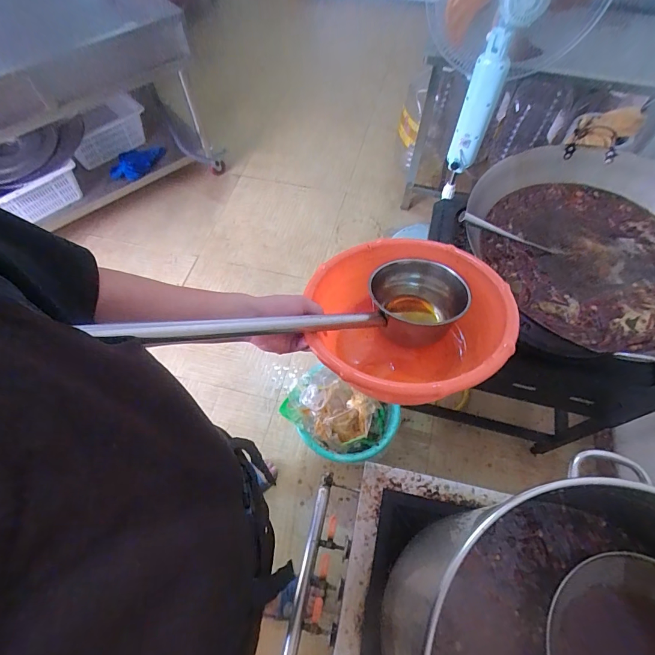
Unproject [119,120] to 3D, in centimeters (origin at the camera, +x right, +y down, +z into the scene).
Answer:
(-62.5, -62.1, 115.1)

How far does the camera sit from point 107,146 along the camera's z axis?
50.24 inches

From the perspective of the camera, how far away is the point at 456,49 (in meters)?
0.829

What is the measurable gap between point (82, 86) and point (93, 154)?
2.278 ft

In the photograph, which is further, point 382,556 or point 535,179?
point 382,556

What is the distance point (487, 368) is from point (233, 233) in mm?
1319

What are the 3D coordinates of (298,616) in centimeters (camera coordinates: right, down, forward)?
(-7.0, 71.2, 94.4)

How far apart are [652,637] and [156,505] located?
2.320 feet

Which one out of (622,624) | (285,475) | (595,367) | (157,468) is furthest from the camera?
(285,475)

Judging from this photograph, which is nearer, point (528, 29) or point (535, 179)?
point (528, 29)

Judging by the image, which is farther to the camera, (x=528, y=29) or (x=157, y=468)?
(x=528, y=29)

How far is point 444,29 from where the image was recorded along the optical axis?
0.765m

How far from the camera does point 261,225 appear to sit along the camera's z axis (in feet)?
4.955

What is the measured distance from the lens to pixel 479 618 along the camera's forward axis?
58.0 centimetres

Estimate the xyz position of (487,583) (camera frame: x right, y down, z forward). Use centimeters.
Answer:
(24.9, 39.9, 59.9)

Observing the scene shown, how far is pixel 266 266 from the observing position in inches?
63.95

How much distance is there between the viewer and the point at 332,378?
3.607 feet

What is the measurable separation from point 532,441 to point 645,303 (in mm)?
633

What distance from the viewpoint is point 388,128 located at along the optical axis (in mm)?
1117

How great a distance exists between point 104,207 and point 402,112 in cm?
124.7

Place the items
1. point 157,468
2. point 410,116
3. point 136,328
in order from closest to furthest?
point 157,468, point 136,328, point 410,116

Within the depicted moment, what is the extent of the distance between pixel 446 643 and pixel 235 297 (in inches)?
23.31

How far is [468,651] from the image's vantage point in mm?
561
